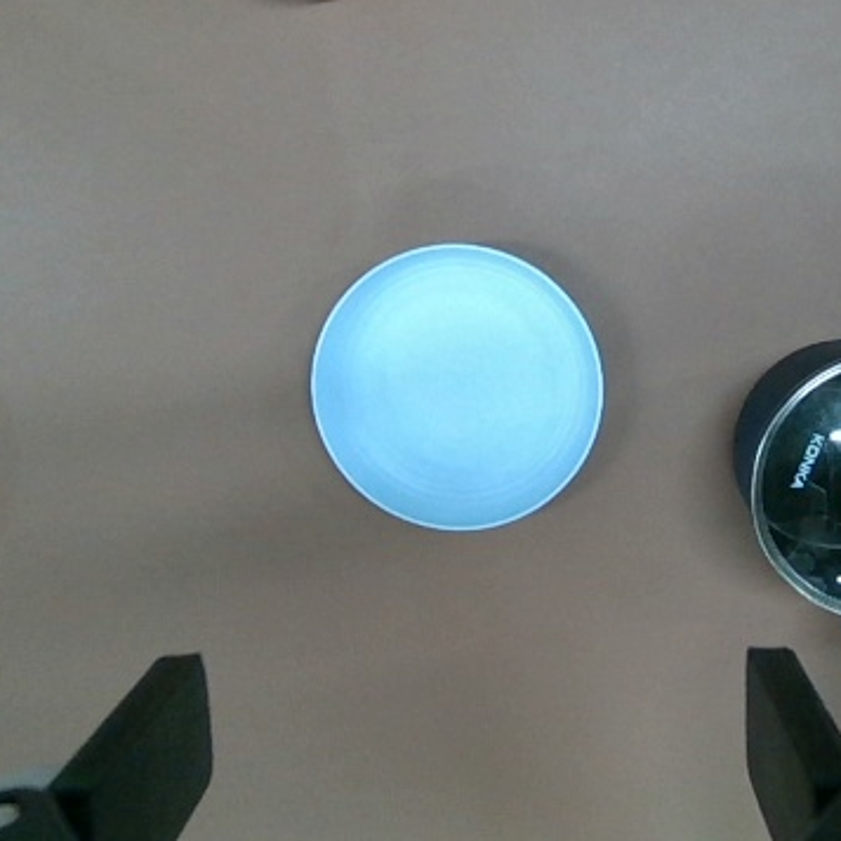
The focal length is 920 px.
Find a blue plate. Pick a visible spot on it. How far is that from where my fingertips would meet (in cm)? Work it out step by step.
Where the fingertips would meet: at (478, 667), depth ≈ 16.4 cm
Blue plate: at (458, 385), depth ≈ 64.0 cm
Forward = object depth - fingertip depth = 64.0 - 16.4 = 47.6 cm
Right of the fingertips ≈ -4.5 cm
Down from the fingertips ≈ -2.5 cm
Total distance = sqrt(forward^2 + right^2 + down^2) = sqrt(47.6^2 + (-4.5)^2 + (-2.5)^2) = 47.9 cm
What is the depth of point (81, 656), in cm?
67.1
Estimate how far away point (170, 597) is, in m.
0.664
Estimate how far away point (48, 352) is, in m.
0.641
